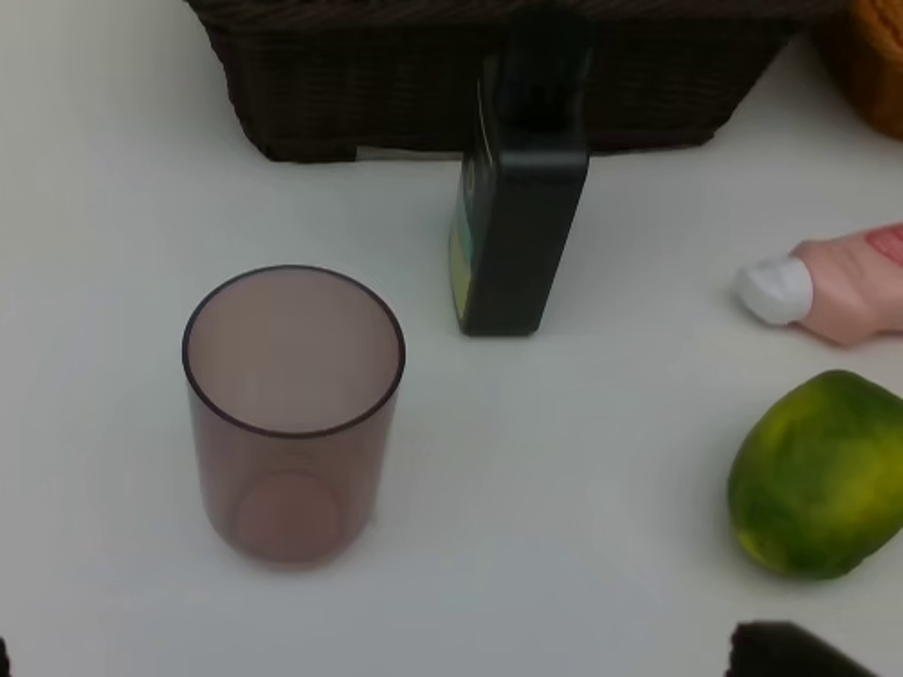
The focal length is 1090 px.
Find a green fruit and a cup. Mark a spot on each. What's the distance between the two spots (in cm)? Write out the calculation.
Green fruit: at (822, 474), depth ≈ 39.5 cm
Cup: at (292, 413), depth ≈ 40.5 cm
Offset across the image ≈ 19.2 cm
Depth offset = 40.5 - 39.5 = 1.0 cm
Distance = sqrt(offset across the image^2 + depth offset^2) = sqrt(19.2^2 + 1.0^2) = 19.2 cm
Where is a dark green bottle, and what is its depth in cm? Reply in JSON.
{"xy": [525, 197], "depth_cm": 42.9}
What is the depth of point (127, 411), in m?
0.474
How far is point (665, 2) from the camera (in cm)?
49.9
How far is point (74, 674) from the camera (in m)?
0.395
